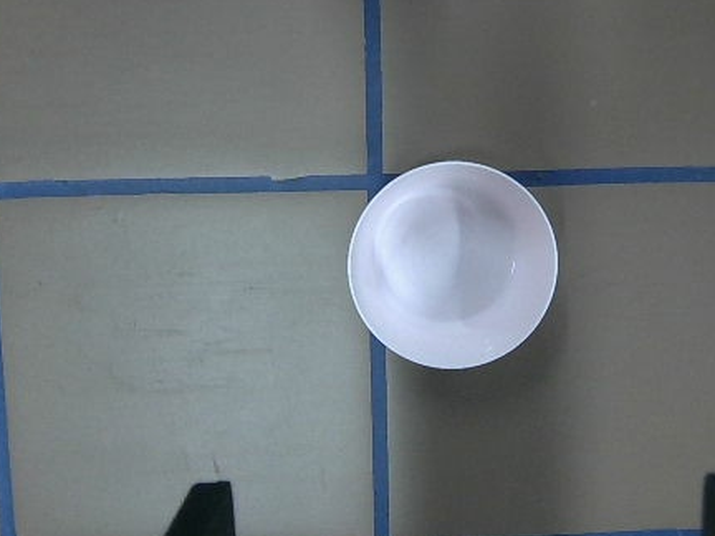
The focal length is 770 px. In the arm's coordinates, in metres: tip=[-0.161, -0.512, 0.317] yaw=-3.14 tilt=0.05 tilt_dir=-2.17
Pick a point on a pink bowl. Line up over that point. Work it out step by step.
Pink bowl: at (452, 263)
Spot straight below the gripper: (412, 276)
Offset right in the picture: about 0.026 m
Offset up in the picture: about 0.008 m
Picture right, in the arm's axes = (cos(yaw), sin(yaw)) = (cos(-3.14), sin(-3.14)) = (-1.000, -0.002)
Picture up, in the arm's axes = (-sin(yaw), cos(yaw)) = (0.002, -1.000)
Move = offset right * picture right + offset up * picture up = 0.026 * (-1.000, -0.002) + 0.008 * (0.002, -1.000) = (-0.026, -0.008) m
Target = tip + move = (-0.161, -0.512) + (-0.026, -0.008) = (-0.187, -0.520) m
Length of the move = sqrt((-0.026)^2 + (-0.008)^2) = 0.027 m
Already lined up (within 0.02 m)? 0.027 >= 0.02, so no
